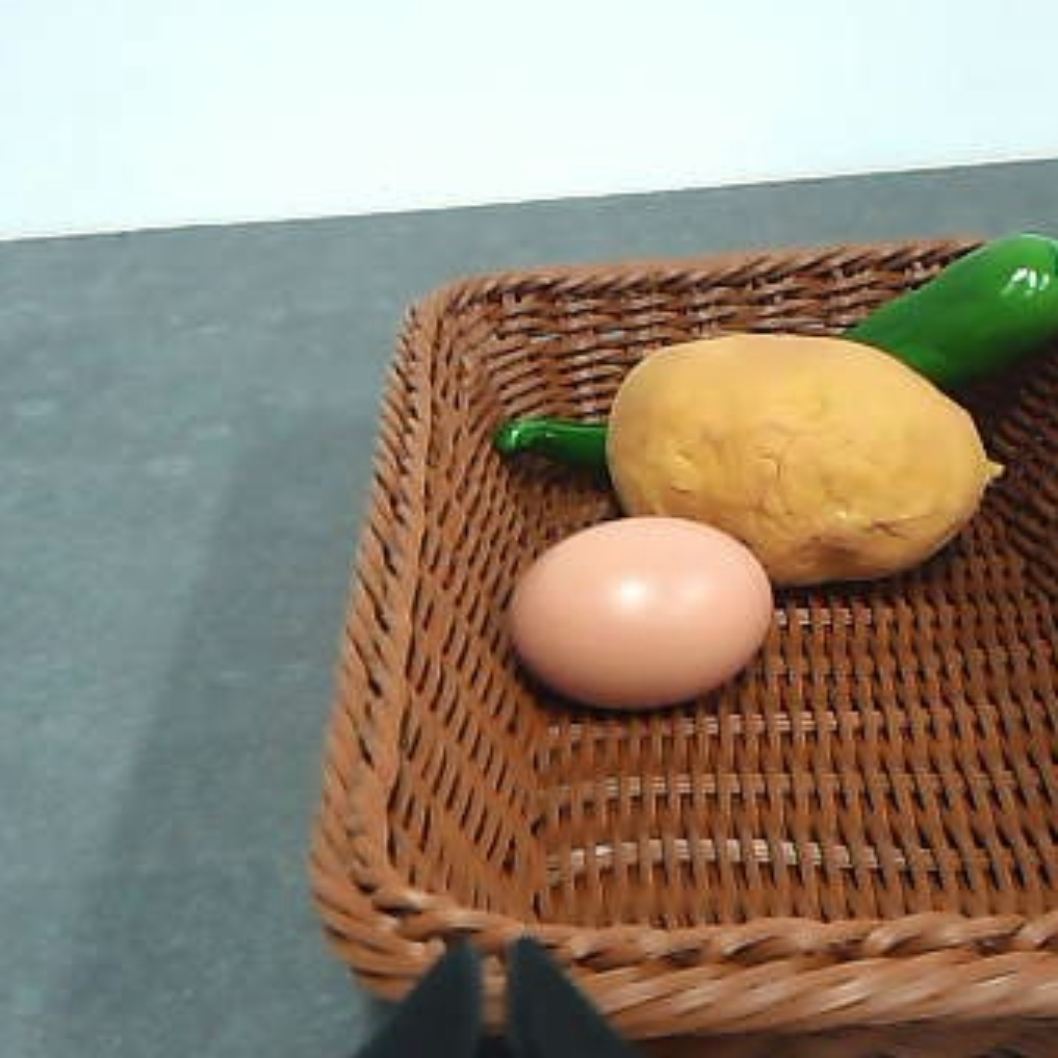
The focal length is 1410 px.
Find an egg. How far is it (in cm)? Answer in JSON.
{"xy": [641, 610], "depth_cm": 30.5}
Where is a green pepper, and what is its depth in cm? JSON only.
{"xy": [1003, 298], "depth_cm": 37.1}
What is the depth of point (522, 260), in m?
0.63
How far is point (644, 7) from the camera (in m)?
0.65
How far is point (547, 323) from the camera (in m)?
0.43
